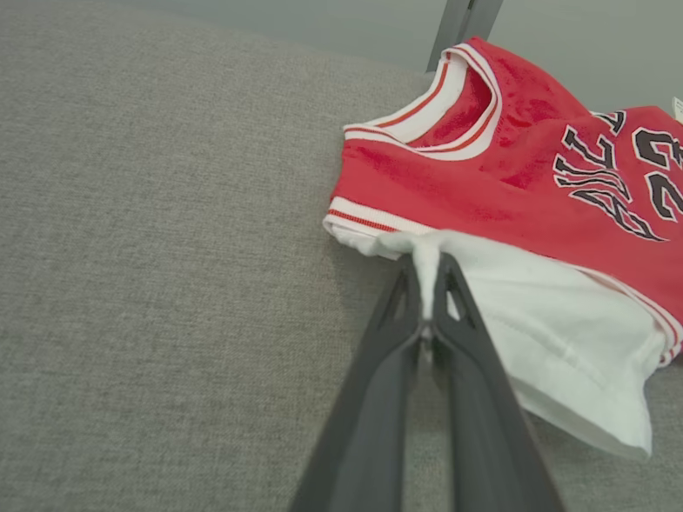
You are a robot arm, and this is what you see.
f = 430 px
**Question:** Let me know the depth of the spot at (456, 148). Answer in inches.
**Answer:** 9.9 inches

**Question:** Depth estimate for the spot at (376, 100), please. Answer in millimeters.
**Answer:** 291 millimeters

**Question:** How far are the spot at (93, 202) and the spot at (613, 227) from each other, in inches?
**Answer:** 10.5 inches

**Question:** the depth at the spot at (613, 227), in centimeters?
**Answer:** 22.6 centimeters

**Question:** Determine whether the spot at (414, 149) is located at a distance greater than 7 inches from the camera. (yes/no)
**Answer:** Yes

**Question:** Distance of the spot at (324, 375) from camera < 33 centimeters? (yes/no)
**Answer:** Yes

